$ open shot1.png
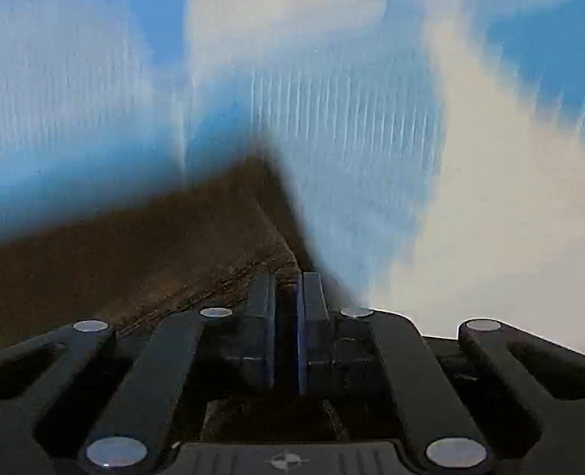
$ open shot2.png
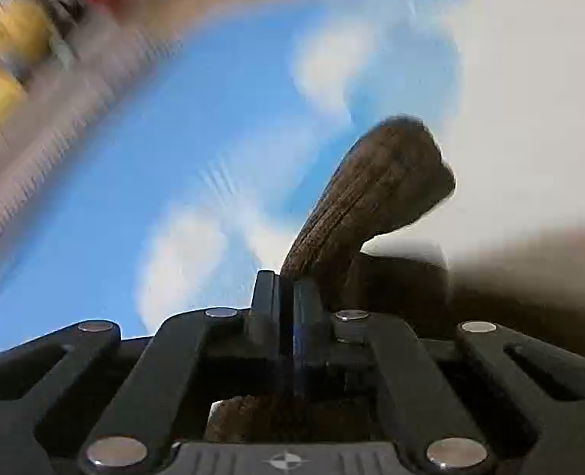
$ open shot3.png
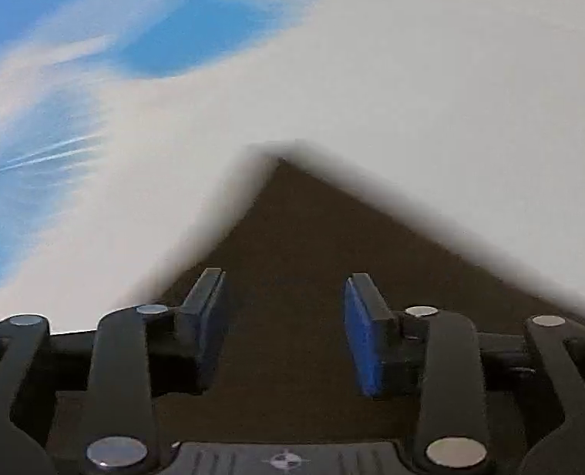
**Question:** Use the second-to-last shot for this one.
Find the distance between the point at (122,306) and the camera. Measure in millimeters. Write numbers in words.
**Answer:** six hundred thirty-six millimetres

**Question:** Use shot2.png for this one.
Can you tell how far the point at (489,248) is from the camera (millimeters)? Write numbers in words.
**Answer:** three hundred forty-five millimetres

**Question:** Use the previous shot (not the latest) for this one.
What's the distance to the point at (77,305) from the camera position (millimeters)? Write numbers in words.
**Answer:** seven hundred sixteen millimetres

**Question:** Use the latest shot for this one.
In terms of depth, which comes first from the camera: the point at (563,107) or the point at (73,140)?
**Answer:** the point at (563,107)

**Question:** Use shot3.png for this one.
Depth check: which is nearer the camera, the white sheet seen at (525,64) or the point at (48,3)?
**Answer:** the white sheet seen at (525,64)

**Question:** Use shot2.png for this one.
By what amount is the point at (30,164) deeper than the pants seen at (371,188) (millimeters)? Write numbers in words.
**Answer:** one thousand one hundred ninety-nine millimetres

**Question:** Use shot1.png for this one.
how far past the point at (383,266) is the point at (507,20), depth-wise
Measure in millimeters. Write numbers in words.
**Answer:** fifty millimetres

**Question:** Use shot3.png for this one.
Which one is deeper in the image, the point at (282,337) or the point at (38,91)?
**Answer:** the point at (38,91)

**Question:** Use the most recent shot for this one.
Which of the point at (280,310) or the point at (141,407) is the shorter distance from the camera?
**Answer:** the point at (141,407)

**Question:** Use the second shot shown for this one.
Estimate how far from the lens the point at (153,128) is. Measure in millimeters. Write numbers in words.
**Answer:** nine hundred forty-two millimetres

